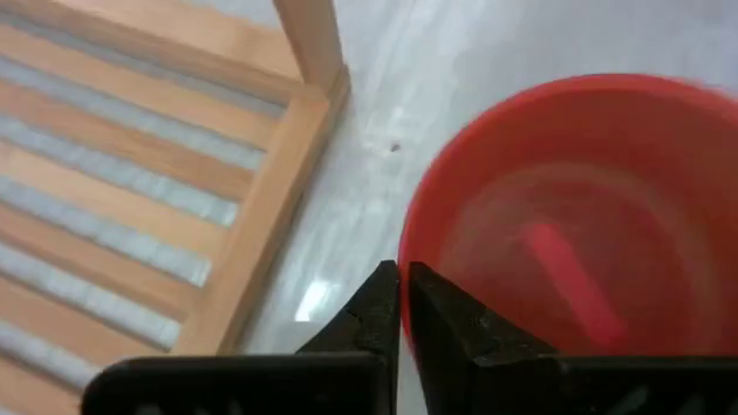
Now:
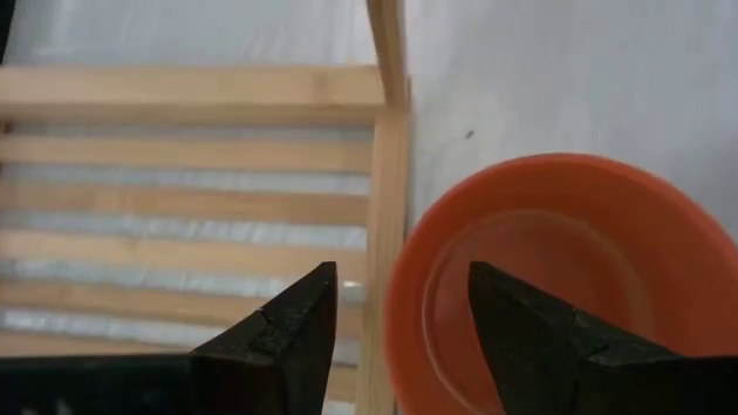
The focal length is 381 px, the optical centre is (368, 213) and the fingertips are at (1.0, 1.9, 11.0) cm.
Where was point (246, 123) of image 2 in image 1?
[169, 62]
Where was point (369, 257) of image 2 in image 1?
[229, 236]
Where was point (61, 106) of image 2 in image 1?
out of view
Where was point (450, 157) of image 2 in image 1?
[365, 164]
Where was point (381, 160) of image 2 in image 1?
[282, 141]
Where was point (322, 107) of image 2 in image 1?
[242, 65]
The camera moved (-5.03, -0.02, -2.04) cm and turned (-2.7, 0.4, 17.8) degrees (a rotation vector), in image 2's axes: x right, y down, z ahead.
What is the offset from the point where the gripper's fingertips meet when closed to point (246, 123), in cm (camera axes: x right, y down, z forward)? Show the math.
Match in image 1: (169, 62)
Lens distortion: small
Corrected for the turn = (169, 62) rotated by (2.7, -0.4, -17.8) degrees = (122, 111)
Parallax in x = 122 - 246 = -124 px
Pixels from centre = 122 - 368 = -246 px
Depth = (focal length × move right - pixels from centre × move ahead) / parallax = (381 × (-5.03) - (-246) × (-2.04)) / (-124) = (-1916.43 - 501.84) / (-124) = -2418.27 / (-124) = 19.5 cm
Right of the camera = (x - centre x) × depth / focal length = (246 - 368) × 19.5 / 381 = -6.2 cm
Down from the camera = (y - centre y) × depth / focal length = (123 - 213) × 19.5 / 381 = -4.6 cm
From the fingertips = (right, down, depth) - fingertips = (-6.2, -4.6, 19.5) - (1.0, 1.9, 11.0) = (-7.2, -6.5, 8.5) cm
Between the fingers? no
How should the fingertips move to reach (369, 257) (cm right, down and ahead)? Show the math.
Match in image 1: (229, 236)
Lens distortion: small
Corrected for the turn = (229, 236) rotated by (2.7, -0.4, -17.8) degrees = (238, 260)
Parallax in x = 238 - 369 = -131 px
Pixels from centre = 238 - 368 = -130 px
Depth = (focal length × move right - pixels from centre × move ahead) / parallax = (381 × (-5.03) - (-130) × (-2.04)) / (-131) = (-1916.43 - 265.2) / (-131) = -2181.63 / (-131) = 16.7 cm
Right of the camera = (x - centre x) × depth / focal length = (369 - 368) × 16.7 / 381 = 0.0 cm
Down from the camera = (y - centre y) × depth / focal length = (257 - 213) × 16.7 / 381 = 1.9 cm
From the fingertips = (right, down, depth) - fingertips = (0.0, 1.9, 16.7) - (1.0, 1.9, 11.0) = (-1.0, 0.0, 5.7) cm
Between the fingers? no
